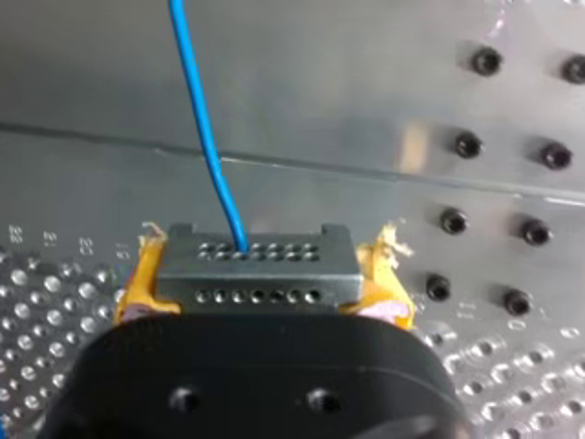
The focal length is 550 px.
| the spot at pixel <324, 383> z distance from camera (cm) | 7.5 |
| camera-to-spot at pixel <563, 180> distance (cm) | 21.0 |
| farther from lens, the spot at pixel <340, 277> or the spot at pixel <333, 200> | spot at pixel <333, 200> |
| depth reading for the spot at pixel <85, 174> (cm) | 25.3 |
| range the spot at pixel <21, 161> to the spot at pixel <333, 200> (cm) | 15.2 |
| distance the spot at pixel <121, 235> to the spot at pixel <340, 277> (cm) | 17.5 |
